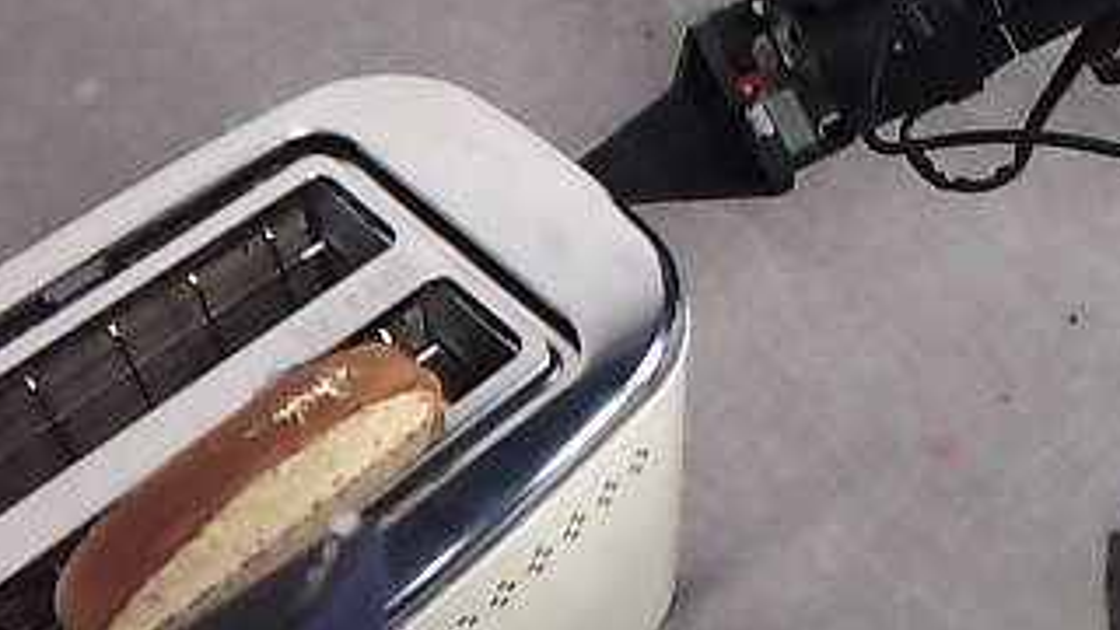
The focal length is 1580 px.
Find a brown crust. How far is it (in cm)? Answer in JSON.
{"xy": [348, 383], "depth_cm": 38.1}
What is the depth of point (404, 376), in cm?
39.1
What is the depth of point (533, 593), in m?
0.433
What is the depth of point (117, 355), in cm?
43.9
